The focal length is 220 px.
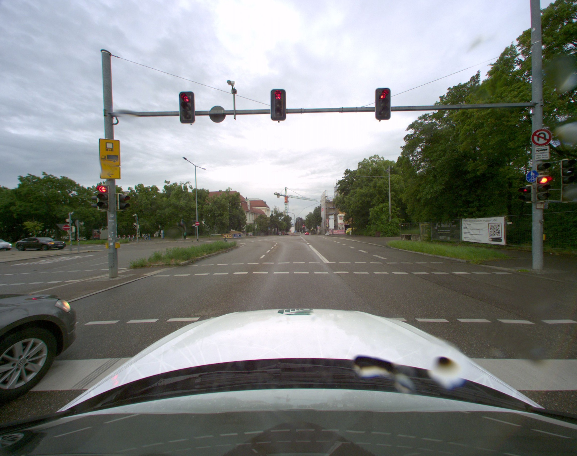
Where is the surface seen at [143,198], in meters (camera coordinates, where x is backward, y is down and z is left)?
(-48.53, -6.24, 33.46)

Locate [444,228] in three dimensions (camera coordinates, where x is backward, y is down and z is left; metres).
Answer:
(-18.77, 0.15, -13.20)

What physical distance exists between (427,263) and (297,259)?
5743mm

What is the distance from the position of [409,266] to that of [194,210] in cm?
5106

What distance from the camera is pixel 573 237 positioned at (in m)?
10.2

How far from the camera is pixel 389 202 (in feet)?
114

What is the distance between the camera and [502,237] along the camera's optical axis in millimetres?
13516

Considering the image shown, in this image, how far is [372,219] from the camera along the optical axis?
37.2m

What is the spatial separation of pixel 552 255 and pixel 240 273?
14.1 m

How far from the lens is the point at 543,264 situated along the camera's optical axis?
8218 millimetres

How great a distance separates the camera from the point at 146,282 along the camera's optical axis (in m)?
6.62

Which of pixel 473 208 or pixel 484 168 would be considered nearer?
pixel 484 168

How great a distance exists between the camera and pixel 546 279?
633cm

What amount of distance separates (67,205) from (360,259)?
60.4 meters

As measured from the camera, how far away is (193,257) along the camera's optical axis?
11.4 meters

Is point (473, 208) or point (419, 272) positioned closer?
point (419, 272)

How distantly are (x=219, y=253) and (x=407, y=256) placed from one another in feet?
38.3

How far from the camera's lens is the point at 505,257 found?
987 centimetres

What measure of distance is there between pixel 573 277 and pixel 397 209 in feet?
119

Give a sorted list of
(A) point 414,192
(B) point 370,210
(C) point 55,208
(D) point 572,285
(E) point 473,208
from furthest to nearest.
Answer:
(C) point 55,208
(B) point 370,210
(A) point 414,192
(E) point 473,208
(D) point 572,285

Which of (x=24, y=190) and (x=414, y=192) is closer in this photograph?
(x=414, y=192)

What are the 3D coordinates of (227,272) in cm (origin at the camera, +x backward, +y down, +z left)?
(-754, 158, 228)

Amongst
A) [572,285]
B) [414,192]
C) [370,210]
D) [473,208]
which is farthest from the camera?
[370,210]
